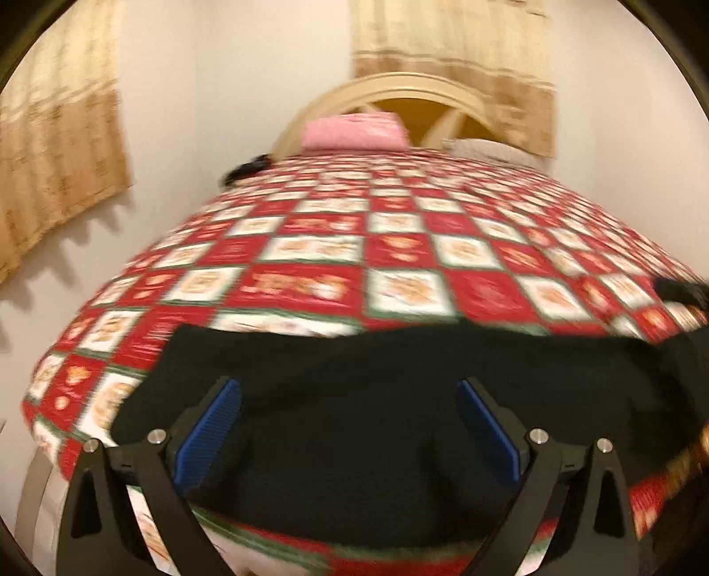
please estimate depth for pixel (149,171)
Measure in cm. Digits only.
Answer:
108.9
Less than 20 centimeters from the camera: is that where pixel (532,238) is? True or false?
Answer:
False
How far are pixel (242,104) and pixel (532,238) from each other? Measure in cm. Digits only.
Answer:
200.3
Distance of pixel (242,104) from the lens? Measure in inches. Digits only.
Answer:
57.6
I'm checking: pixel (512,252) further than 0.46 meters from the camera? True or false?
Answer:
False
